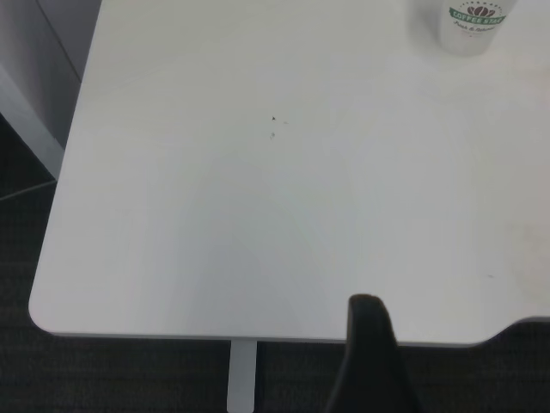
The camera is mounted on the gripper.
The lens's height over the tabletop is 47 cm.
